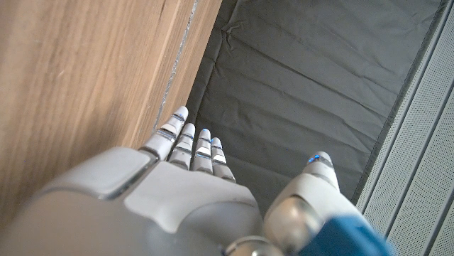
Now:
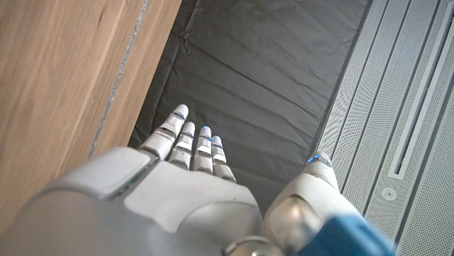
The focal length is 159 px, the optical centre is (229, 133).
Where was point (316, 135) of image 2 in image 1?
[379, 138]
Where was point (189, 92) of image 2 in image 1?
[231, 91]
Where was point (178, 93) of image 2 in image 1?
[220, 93]
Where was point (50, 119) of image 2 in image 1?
[113, 129]
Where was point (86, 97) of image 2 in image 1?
[144, 102]
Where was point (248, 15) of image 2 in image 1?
out of view
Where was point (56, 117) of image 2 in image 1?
[118, 127]
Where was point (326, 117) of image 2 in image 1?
[393, 116]
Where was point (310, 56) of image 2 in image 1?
[374, 42]
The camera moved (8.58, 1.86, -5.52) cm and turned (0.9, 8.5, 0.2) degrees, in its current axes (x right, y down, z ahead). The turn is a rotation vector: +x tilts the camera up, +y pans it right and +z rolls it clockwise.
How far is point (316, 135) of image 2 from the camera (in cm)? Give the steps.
In image 1: (379, 138)
Lens distortion: small
With the camera's turn undone = (379, 138) rotated by (-0.9, -8.5, -0.2) degrees = (340, 139)
Disparity in x = 340 − 316 = 24 px
Pixels from centre = 340 − 229 = 111 px
Depth = (focal length × move right − pixels from centre × move ahead) / disparity = (159 × 8.58 − 111 × (-5.52)) / 24 = (1364.22 − (-612.72)) / 24 = 1976.94 / 24 = 82.4 cm
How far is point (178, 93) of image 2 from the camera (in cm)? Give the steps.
In image 1: (220, 93)
Lens distortion: small
With the camera's turn undone = (220, 93) rotated by (-0.9, -8.5, -0.2) degrees = (196, 95)
Disparity in x = 196 − 178 = 18 px
Pixels from centre = 196 − 229 = -33 px
Depth = (focal length × move right − pixels from centre × move ahead) / disparity = (159 × 8.58 − (-33) × (-5.52)) / 18 = (1364.22 − 182.16) / 18 = 1182.06 / 18 = 65.7 cm
